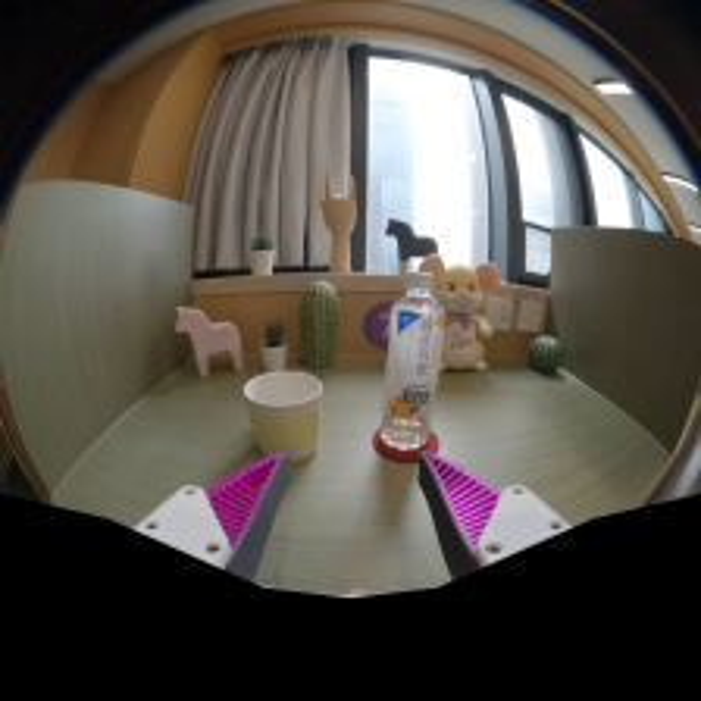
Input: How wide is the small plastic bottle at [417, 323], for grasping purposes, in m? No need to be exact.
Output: 0.05 meters
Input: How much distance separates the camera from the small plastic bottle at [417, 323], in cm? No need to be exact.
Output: 28 centimeters
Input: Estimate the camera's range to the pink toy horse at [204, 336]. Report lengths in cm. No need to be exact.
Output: 51 centimeters
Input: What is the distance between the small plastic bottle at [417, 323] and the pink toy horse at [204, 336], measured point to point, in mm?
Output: 443 millimeters
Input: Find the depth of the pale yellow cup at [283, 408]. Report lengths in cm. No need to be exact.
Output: 27 centimeters
